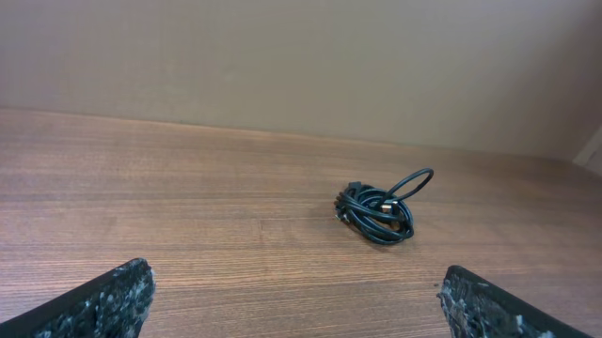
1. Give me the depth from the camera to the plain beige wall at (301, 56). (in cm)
about 57.2 centimetres
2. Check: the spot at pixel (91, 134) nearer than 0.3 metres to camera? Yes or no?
no
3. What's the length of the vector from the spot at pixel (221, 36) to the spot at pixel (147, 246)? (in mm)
about 376 millimetres
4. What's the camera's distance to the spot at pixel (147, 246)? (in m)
about 0.316 metres
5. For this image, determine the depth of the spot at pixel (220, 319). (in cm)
about 26.3 centimetres
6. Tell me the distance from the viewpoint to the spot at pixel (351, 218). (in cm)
about 38.8 centimetres
